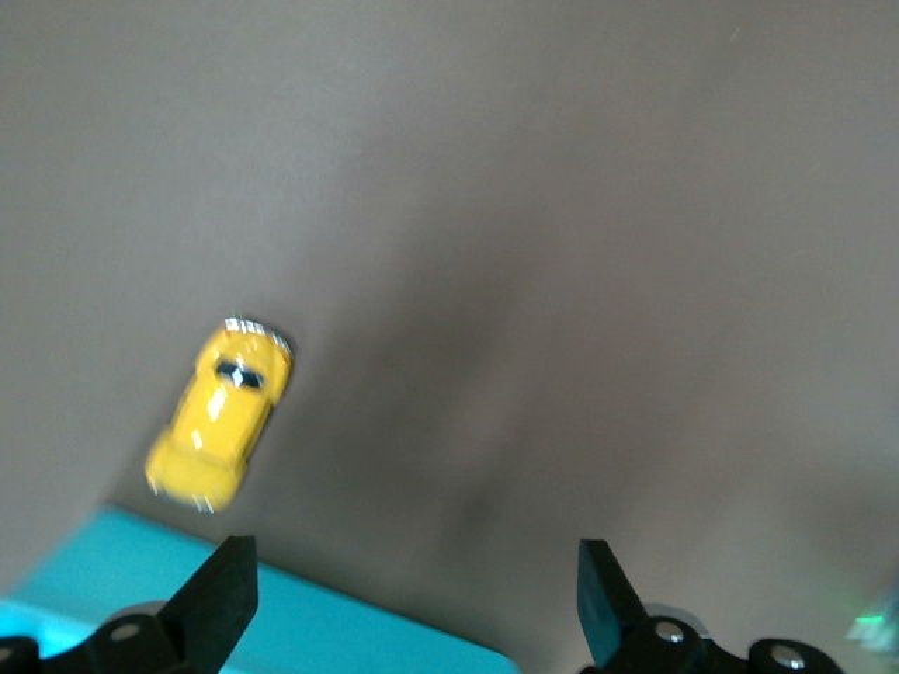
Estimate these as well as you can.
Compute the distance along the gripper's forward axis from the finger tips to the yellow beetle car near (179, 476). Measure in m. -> 0.119
